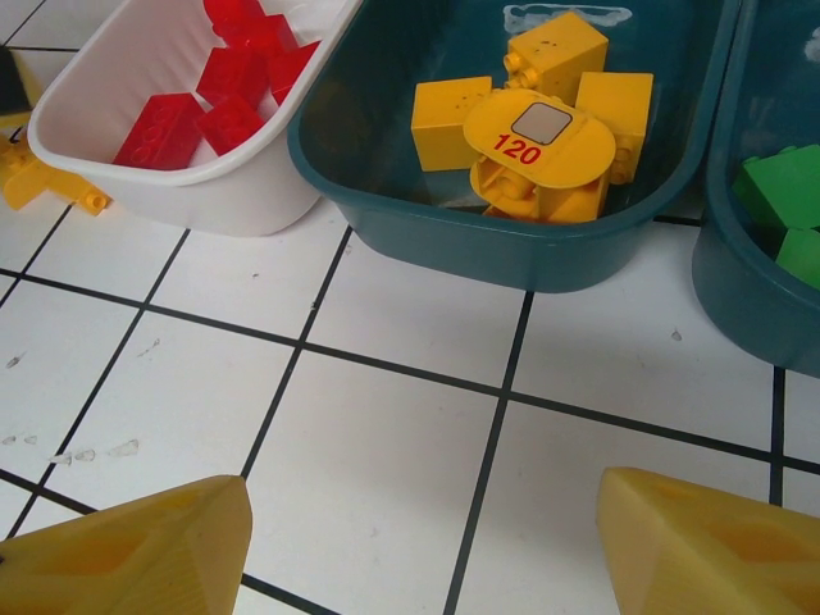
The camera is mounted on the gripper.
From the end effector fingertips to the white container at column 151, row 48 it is three hundred forty-three millimetres.
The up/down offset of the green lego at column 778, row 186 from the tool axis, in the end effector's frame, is twenty-seven millimetres up.
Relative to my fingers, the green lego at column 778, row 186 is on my right.
